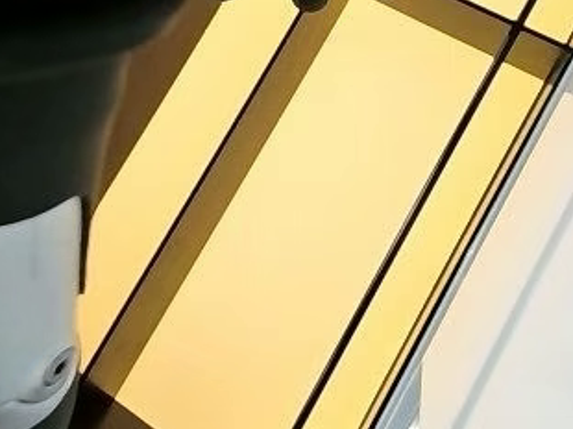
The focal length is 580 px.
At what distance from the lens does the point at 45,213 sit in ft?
0.229

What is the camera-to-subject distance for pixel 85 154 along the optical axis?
0.068 meters

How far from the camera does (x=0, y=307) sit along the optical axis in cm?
7.5

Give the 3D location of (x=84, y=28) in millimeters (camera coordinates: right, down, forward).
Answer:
(-20, -18, 57)

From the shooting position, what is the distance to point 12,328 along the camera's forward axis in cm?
7.7

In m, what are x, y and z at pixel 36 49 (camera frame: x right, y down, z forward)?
(-0.024, -0.016, 0.055)

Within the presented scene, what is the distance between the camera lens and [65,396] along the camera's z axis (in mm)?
92

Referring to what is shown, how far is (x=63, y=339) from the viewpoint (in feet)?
0.280

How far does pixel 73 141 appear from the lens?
0.066m

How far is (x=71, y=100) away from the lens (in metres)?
0.062

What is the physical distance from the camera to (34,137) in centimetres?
6.3
